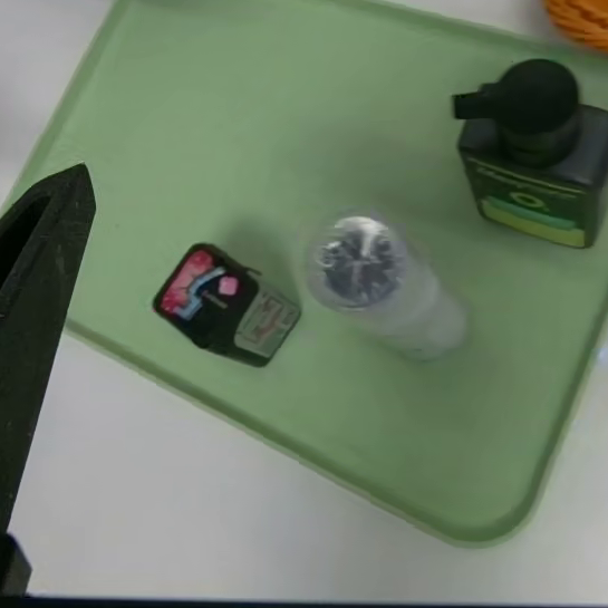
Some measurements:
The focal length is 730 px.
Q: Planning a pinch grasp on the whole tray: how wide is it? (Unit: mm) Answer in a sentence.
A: In reality, the whole tray is 270 mm wide.
